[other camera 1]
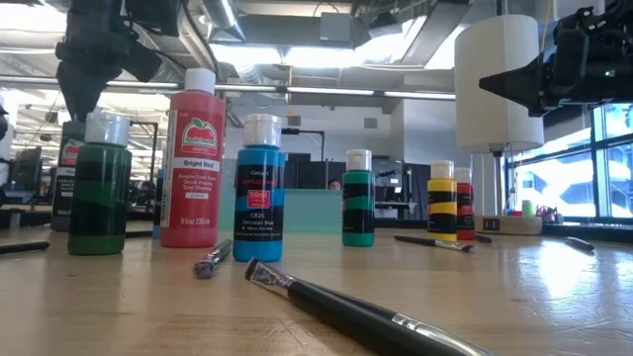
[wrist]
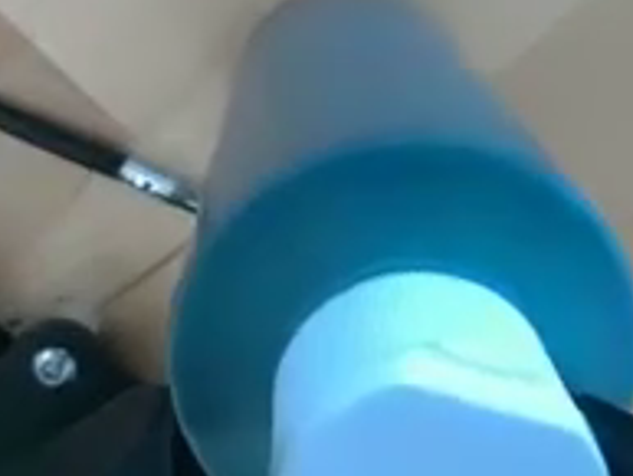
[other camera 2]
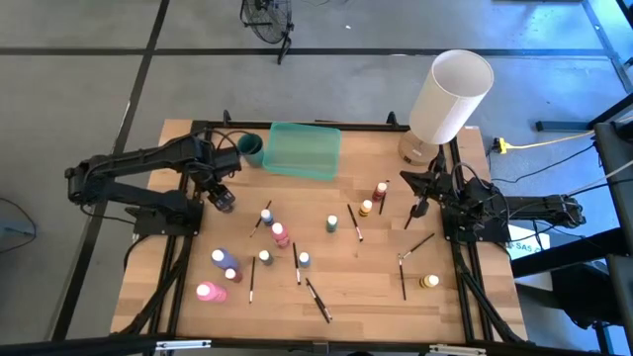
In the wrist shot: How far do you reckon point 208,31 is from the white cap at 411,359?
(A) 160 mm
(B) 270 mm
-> A
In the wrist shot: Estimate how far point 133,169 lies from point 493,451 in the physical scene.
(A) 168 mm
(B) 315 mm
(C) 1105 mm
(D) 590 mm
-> A
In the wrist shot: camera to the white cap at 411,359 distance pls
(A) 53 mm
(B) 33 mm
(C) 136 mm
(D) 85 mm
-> D
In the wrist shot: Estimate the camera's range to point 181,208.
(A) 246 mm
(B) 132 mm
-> A
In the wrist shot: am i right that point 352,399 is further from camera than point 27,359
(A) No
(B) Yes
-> A
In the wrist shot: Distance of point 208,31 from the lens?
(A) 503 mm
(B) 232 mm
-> B
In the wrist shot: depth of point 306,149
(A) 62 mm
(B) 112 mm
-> B
